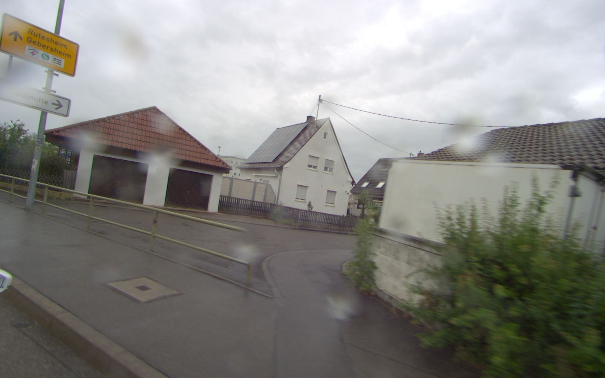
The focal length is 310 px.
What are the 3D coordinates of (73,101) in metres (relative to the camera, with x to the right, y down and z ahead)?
(-6.33, -2.55, 8.56)

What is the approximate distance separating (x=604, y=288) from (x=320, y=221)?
1804 cm

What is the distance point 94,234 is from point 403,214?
6.33 metres

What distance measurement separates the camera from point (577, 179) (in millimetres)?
3792

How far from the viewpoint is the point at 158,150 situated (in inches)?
654

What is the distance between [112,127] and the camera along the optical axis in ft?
51.7

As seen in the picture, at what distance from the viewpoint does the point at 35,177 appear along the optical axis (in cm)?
1271

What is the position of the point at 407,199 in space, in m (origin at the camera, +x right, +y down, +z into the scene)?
(1.99, 0.03, 5.97)

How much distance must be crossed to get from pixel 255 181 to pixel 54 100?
20959 mm

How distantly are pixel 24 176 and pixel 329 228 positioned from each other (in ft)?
52.0

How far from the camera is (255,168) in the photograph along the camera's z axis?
28493 millimetres

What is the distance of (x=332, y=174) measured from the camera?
2778 centimetres

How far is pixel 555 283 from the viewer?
9.06 feet

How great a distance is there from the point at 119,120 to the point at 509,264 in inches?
707

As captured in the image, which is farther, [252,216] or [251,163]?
[251,163]

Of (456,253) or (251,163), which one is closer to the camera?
(456,253)

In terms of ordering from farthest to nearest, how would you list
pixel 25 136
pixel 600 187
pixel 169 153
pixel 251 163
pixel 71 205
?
pixel 251 163 > pixel 25 136 > pixel 169 153 > pixel 71 205 > pixel 600 187

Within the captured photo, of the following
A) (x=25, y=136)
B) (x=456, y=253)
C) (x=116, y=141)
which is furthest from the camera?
(x=25, y=136)

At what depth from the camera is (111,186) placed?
52.0ft

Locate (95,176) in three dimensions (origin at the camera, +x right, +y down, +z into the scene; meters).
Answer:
(-10.35, -0.99, 15.48)

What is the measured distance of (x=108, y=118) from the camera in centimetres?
1575

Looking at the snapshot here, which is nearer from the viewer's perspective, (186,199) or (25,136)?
(186,199)

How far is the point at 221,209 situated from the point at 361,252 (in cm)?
1816
